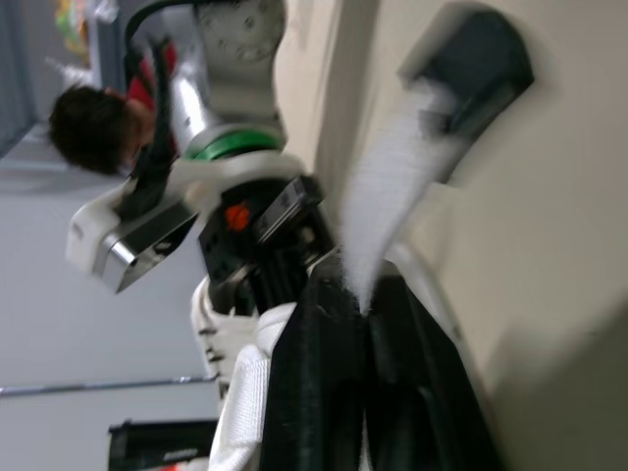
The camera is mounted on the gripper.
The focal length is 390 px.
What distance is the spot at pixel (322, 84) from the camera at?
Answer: 27 centimetres
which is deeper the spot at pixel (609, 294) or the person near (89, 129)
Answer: the person near (89, 129)
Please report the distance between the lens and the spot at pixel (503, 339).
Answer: 11 centimetres
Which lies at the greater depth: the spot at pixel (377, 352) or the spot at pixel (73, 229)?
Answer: the spot at pixel (73, 229)
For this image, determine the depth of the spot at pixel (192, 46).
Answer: 20 centimetres
